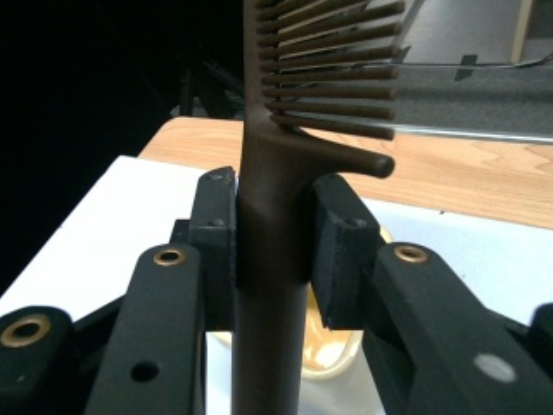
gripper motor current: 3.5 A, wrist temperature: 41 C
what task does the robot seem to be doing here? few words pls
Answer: gripping and holding a comb
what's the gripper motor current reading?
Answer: The gripper motor current is 3.5 A.
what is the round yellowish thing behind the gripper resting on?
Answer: It is resting on the white surface.
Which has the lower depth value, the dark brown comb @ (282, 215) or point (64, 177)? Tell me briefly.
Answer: Looks like the dark brown comb @ (282, 215).
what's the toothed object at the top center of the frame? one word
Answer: comb
